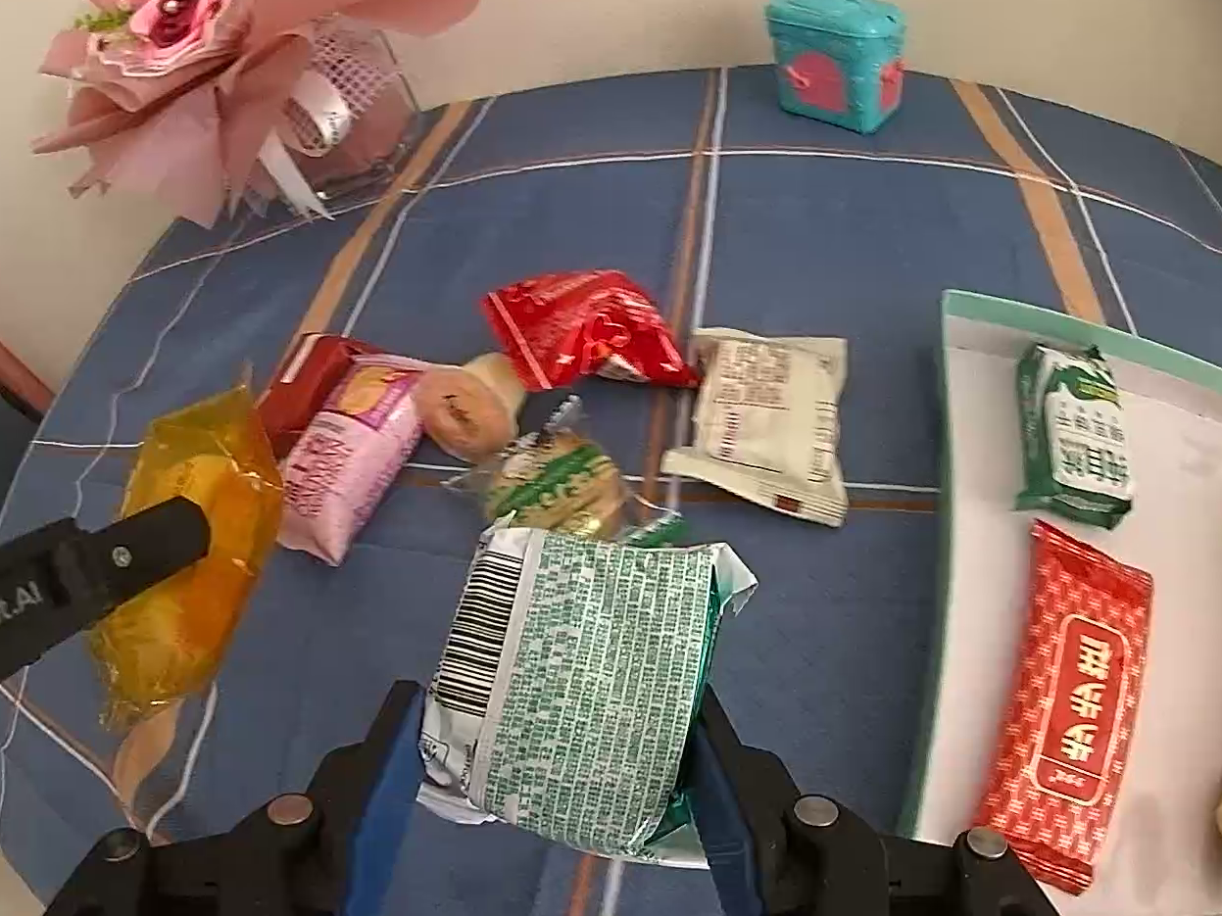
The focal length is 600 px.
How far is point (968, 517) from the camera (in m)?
0.178
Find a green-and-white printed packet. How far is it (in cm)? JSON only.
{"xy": [584, 679], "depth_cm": 10.8}
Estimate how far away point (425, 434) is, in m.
0.274
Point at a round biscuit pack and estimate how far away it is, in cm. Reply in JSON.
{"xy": [560, 478], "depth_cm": 21.7}
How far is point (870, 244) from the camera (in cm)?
24.3
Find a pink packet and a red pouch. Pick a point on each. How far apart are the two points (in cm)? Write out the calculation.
Pink packet: at (349, 454), depth ≈ 23.7 cm
Red pouch: at (584, 326), depth ≈ 21.7 cm
Gap in the image plane ≈ 10.5 cm
Depth gap = 23.7 − 21.7 = 2.0 cm
Distance = √(gap in the image plane² + depth gap²) = √(10.5² + 2.0²) = 10.7 cm
